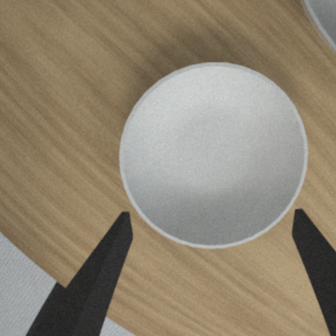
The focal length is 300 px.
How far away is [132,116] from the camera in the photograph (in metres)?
0.205

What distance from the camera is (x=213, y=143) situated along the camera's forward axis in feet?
0.771

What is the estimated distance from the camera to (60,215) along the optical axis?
25.9cm

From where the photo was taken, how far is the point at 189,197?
24.4cm

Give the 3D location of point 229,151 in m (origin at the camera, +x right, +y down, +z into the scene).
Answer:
(0.049, -0.014, 0.236)

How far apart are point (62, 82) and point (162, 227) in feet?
0.473

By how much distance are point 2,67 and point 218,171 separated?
21.4 cm

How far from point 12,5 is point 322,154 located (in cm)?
31.3

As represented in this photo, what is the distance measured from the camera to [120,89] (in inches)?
9.15

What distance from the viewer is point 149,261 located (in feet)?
0.871

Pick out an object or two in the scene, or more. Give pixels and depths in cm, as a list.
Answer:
- bowl (213, 155): 23.7 cm

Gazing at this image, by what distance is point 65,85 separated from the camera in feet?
0.765

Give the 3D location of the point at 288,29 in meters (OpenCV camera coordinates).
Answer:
(0.097, -0.117, 0.214)

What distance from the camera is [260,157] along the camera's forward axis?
235 millimetres
